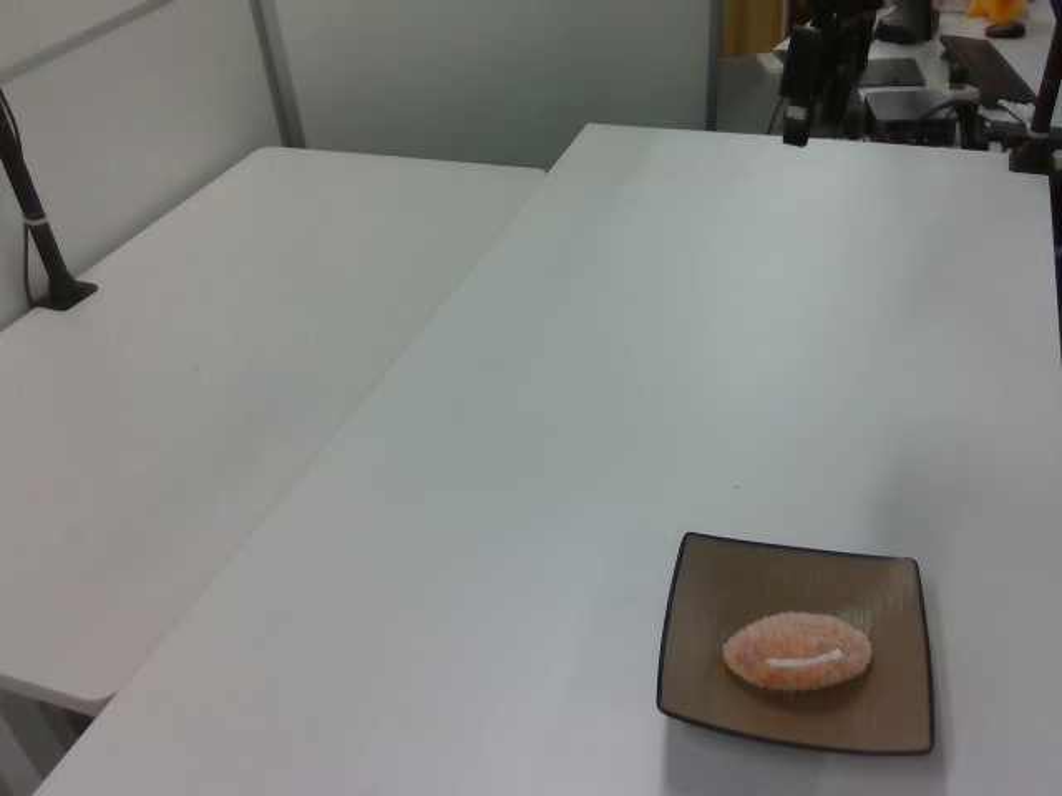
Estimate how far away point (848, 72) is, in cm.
94.7
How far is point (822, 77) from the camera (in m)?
0.886
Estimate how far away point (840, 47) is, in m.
0.885
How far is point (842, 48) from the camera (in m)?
0.884
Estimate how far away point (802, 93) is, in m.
0.870
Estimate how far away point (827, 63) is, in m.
0.894
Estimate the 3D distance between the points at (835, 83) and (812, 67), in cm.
12.3
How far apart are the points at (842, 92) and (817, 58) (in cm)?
12.0
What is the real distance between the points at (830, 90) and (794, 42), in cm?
12.8
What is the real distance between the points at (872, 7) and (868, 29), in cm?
8.3
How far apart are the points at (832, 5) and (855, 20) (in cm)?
5.7
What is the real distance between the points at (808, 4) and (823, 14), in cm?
1.8
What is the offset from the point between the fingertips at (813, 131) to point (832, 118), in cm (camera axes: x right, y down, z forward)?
2.6, -2.0, 2.8
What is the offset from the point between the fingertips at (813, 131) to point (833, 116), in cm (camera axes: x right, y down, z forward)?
2.7, -2.2, 2.7
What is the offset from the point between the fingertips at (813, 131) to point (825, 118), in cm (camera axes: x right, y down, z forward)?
2.0, -2.1, 3.2
